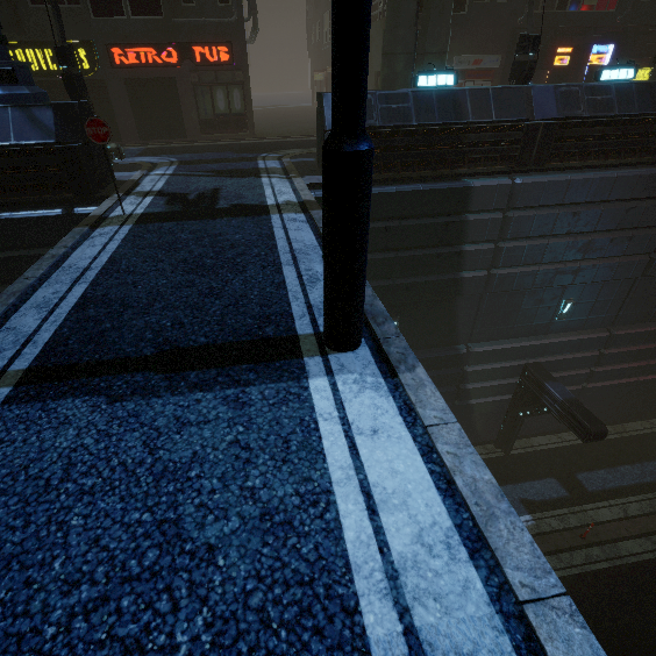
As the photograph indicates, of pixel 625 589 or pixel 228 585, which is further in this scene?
pixel 625 589

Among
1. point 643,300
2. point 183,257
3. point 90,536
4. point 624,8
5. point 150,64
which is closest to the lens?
point 90,536

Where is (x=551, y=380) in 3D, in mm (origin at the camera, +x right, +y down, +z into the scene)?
(8349, 2007, 14267)

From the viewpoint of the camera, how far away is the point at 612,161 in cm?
1210

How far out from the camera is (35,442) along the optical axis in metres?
2.84

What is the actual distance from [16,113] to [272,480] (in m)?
11.0

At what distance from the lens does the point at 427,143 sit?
1047cm

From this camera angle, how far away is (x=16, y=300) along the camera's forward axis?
484 centimetres

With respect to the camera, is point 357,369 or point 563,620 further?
point 357,369

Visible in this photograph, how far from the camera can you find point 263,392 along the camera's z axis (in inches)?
132

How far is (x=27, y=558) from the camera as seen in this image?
2111mm

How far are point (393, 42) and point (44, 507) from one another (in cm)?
1482

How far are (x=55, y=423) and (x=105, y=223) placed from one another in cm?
592

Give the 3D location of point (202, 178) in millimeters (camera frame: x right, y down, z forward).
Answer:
(-3704, -4386, 10982)

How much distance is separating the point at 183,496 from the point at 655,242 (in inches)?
651

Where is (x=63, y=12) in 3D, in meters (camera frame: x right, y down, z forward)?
(-10.88, -12.92, 15.29)

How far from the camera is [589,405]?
17933 mm

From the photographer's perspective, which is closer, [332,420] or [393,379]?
[332,420]

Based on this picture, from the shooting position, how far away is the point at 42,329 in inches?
166

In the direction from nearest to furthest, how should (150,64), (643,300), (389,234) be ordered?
(389,234), (643,300), (150,64)

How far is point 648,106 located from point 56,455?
16.0 metres

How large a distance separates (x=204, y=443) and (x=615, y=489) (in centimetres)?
1943

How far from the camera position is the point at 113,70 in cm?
1657
